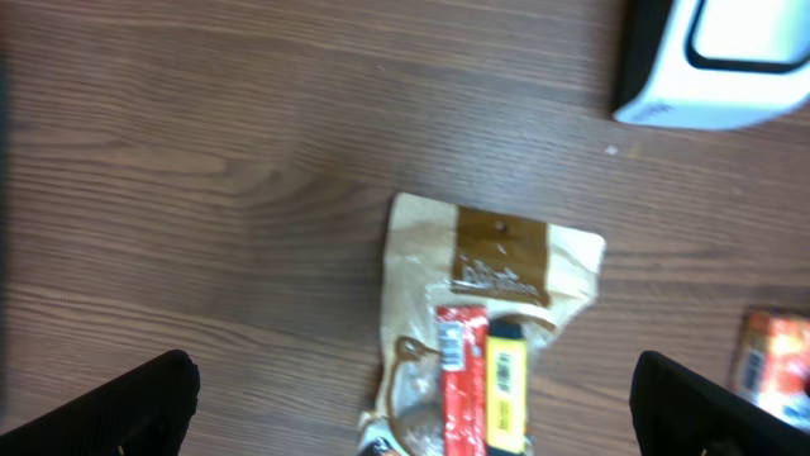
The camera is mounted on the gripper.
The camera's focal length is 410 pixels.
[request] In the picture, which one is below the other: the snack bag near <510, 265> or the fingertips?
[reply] the fingertips
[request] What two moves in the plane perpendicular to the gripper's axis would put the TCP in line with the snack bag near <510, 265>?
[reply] right: 7.1cm / down: 7.3cm
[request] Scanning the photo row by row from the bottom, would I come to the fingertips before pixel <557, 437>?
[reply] no
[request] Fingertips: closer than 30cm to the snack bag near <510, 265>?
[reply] yes
